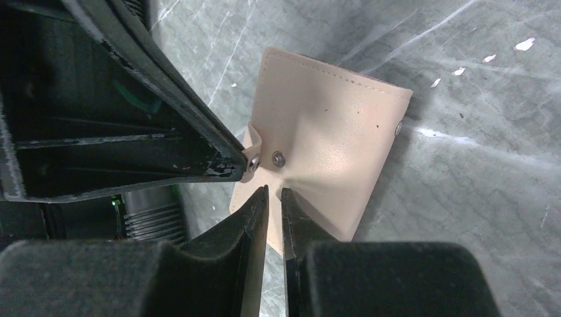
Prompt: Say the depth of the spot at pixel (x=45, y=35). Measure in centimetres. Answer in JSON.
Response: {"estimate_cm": 8.0}

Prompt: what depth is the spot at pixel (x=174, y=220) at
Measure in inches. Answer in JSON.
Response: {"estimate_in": 9.8}

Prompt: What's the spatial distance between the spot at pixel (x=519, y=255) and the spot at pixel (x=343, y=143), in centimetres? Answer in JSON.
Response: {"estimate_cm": 7.8}

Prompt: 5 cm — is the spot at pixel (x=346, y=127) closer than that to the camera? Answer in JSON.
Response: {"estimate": false}

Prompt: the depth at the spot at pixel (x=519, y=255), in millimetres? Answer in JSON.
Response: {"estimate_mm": 106}

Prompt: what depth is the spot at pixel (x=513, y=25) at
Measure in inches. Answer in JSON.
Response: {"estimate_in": 4.0}

